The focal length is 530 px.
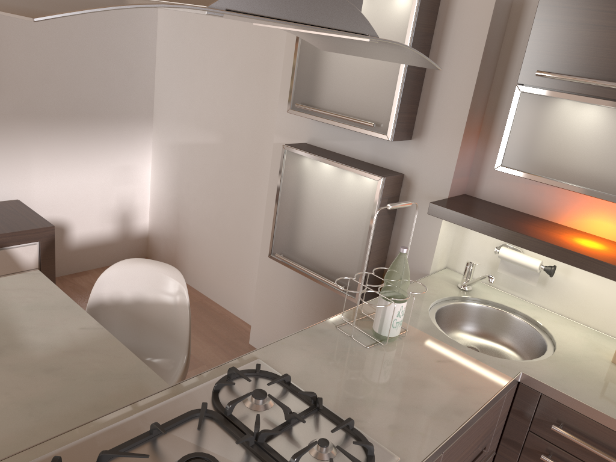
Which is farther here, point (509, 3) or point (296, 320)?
point (296, 320)

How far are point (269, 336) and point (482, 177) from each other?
5.08 feet

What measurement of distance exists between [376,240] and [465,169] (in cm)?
48

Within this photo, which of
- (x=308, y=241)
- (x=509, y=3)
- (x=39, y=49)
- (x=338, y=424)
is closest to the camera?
(x=338, y=424)

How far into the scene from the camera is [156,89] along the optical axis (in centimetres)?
376

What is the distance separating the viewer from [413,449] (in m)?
1.28

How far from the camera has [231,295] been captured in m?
3.55

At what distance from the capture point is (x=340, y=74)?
2.29m

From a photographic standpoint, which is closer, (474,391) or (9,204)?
(474,391)

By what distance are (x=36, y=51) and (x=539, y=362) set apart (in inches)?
122

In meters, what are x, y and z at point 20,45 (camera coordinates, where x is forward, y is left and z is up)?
(3.06, 1.65, 1.06)

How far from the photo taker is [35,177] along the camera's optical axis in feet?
11.1

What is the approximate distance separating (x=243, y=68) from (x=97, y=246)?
1.73 m

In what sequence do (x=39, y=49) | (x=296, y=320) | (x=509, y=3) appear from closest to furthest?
(x=509, y=3) → (x=296, y=320) → (x=39, y=49)

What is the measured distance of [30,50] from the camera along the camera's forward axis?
122 inches

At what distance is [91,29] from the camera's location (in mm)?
3320

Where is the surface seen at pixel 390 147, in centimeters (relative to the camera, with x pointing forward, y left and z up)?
(236, -36, 37)

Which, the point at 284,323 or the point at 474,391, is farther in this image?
the point at 284,323

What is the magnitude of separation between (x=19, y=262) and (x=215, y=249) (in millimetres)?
1169

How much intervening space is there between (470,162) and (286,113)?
989 millimetres

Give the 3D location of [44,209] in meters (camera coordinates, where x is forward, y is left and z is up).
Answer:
(3.48, 1.72, 0.14)

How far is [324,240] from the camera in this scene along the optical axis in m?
2.50

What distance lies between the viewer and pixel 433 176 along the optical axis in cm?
224
